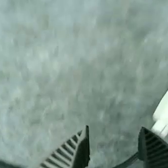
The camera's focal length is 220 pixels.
camera range to pixel <108, 123> ... 0.162 m
range pixel <61, 9> to pixel <31, 113> ... 0.086 m
pixel <61, 9> distance to camera ... 0.187 m
